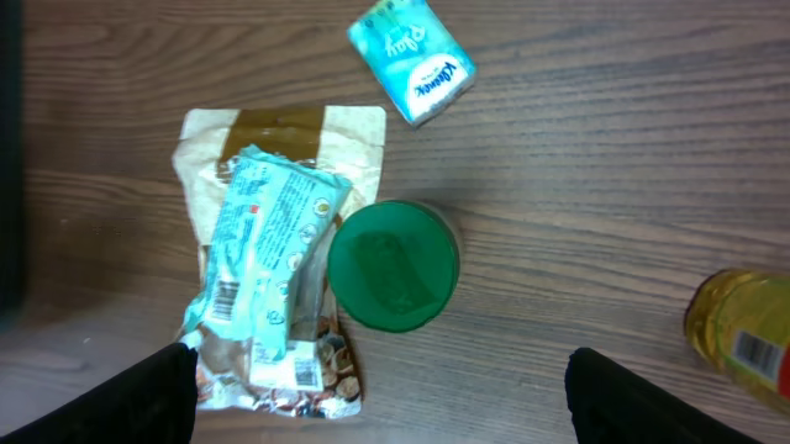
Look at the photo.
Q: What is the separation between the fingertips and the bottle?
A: I estimate 0.21 m.
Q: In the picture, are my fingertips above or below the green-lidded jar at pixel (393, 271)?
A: In the picture, the fingertips are below the green-lidded jar at pixel (393, 271).
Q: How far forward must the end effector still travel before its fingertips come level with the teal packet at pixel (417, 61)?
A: Something like 0.19 m.
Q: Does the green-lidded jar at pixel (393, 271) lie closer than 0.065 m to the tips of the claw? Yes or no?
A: No.
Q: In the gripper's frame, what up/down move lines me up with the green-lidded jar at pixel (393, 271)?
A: It's 0.03 m down.
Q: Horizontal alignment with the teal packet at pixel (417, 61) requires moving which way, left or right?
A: Looks like right.
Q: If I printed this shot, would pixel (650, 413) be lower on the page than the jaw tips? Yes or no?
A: Yes.
